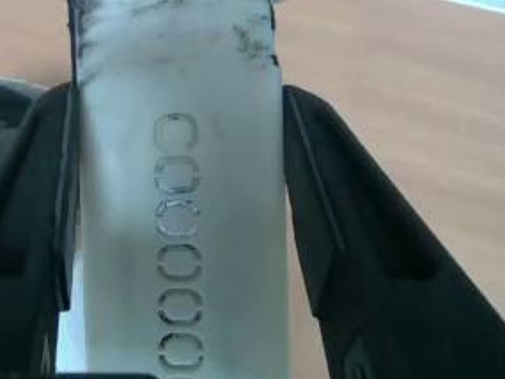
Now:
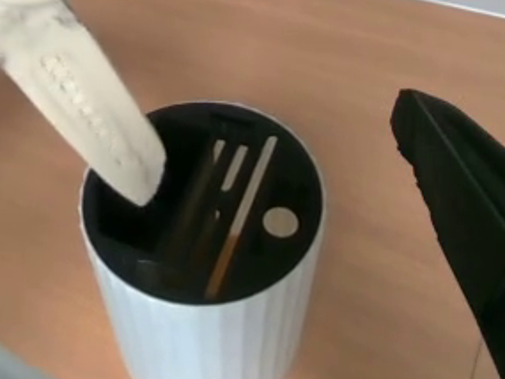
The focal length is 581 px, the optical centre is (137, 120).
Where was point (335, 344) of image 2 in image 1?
hidden
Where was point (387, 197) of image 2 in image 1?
hidden
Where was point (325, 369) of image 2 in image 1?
hidden
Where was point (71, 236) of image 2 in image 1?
out of view
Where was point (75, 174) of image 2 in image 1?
out of view
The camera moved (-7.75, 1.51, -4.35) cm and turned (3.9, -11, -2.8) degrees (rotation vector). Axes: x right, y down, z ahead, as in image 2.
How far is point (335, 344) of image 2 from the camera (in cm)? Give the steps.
Match in image 1: hidden, so can't triangulate
Depth ≈ 47.0 cm
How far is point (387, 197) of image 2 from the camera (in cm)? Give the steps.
Match in image 1: hidden, so can't triangulate
Depth ≈ 55.5 cm
